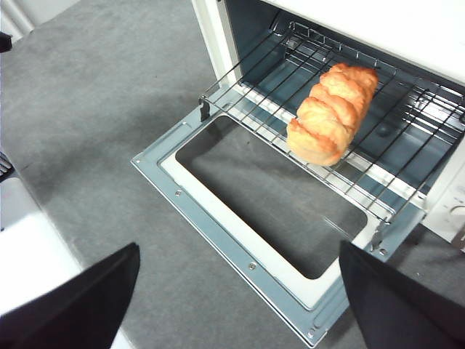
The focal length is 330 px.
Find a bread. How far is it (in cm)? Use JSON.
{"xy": [331, 114], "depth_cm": 29.0}
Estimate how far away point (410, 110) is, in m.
0.40
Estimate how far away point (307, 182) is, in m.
0.40
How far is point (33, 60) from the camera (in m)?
0.65
